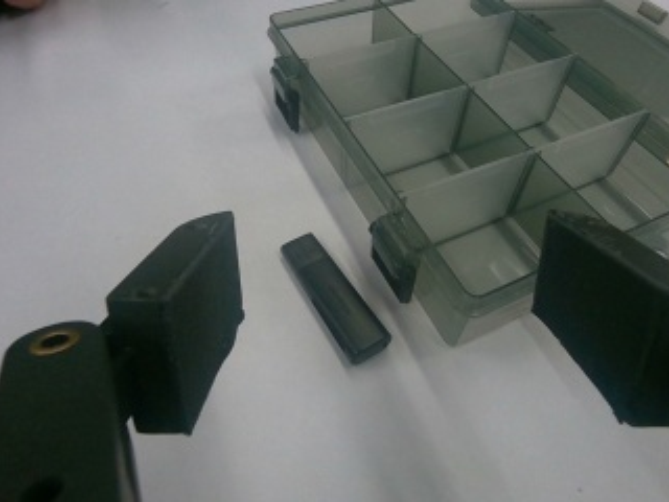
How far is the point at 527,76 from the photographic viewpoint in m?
0.22

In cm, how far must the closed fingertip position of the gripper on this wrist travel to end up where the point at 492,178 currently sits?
9.3

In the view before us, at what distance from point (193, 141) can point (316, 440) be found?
17.0 centimetres

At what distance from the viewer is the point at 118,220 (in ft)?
0.71

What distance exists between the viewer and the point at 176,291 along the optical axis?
0.241 ft

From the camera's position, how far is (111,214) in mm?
220

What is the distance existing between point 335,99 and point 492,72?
0.10m

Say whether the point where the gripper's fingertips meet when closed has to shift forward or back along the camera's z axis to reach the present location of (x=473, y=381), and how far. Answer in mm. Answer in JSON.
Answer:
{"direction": "forward", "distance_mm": 57}

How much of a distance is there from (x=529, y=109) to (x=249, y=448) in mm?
212

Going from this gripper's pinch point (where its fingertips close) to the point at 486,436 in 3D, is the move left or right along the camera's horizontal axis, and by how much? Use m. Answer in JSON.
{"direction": "right", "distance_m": 0.039}

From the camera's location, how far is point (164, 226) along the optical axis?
0.706ft

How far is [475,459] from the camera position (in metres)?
0.15

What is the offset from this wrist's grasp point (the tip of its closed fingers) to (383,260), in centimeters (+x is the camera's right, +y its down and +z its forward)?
(0.5, -0.3, 6.4)

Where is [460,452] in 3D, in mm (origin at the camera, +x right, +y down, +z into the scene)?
(44, 70, 155)

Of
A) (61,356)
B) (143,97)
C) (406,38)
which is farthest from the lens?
(143,97)

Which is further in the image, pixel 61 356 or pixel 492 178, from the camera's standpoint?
pixel 492 178

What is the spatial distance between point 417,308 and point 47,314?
15.1 cm

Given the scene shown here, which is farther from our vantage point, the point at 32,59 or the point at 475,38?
the point at 32,59

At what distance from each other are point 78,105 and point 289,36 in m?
0.13

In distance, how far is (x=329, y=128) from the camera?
20.7 centimetres

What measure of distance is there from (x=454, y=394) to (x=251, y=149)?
160 mm

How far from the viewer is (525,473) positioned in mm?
150

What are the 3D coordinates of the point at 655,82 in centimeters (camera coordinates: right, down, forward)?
(20.2, -10.6, 27.4)

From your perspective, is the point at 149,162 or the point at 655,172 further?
the point at 149,162

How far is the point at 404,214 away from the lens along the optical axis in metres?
0.17

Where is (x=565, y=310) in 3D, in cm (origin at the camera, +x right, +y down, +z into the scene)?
(4.9, 1.3, 9.4)

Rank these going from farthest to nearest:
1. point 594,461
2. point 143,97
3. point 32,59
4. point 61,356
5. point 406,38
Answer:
1. point 32,59
2. point 143,97
3. point 406,38
4. point 594,461
5. point 61,356
